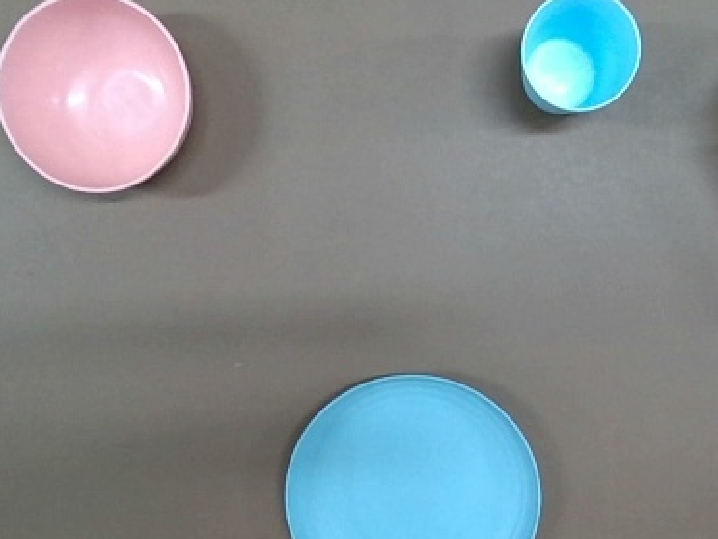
(1) What's the depth of the blue plate at (412,497) in this frame (centimeters)?
Solution: 59.0 centimetres from the camera.
(2) Give the depth of the surface at (238,242) relative to the camera. Answer in centimeters.
Solution: The surface at (238,242) sits about 59.8 centimetres away.
(3) In this picture, how far from the camera is the surface at (394,532) (centimeters)?
Solution: Around 59.2 centimetres.
(4) Depth estimate for the surface at (178,215), please. Answer in centimeters.
Solution: 60.2 centimetres, roughly.
(5) How far back from the lens is the surface at (155,0) (centimeters)?
Solution: That's 59.5 centimetres.
(6) Tell me if the surface at (597,267) is beyond 100 centimetres from the camera. Write 1 for yes and 0 for no.
Solution: 0
(7) Estimate the distance between the camera and the surface at (124,472). Answer in centimeters.
Solution: About 61.7 centimetres.
(8) If I'm looking through this camera, how far away is the surface at (385,72) (centimeters)?
Solution: Close to 57.9 centimetres.
